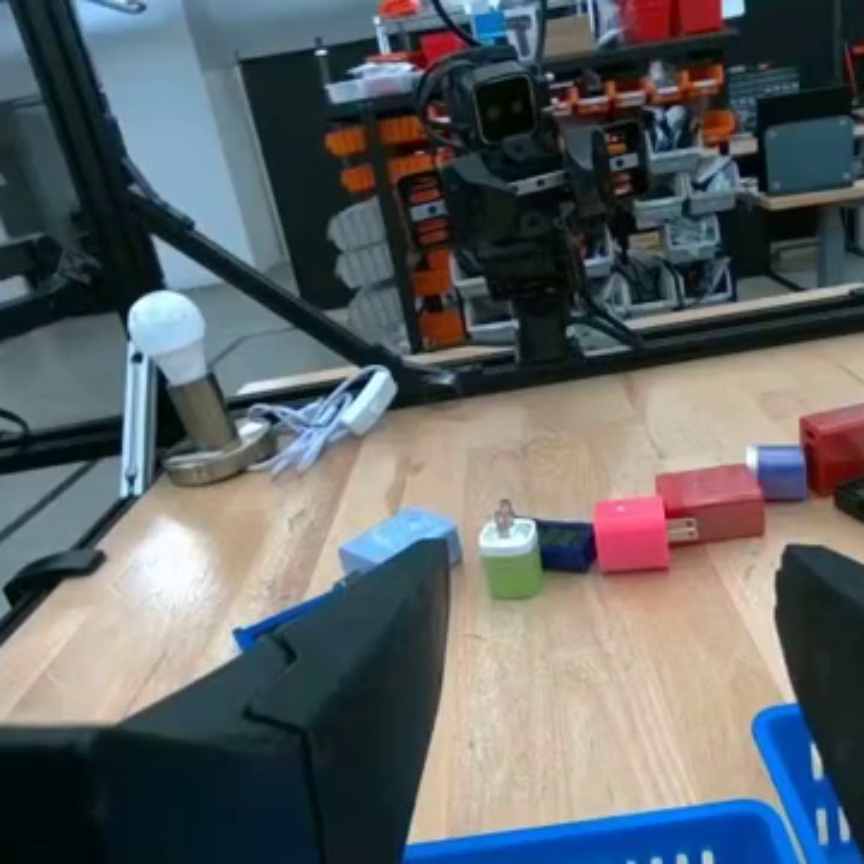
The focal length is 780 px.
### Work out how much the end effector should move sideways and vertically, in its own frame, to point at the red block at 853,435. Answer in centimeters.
Right: 17.6 cm, then down: 10.3 cm.

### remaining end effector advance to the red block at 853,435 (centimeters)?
Approx. 32.9 cm.

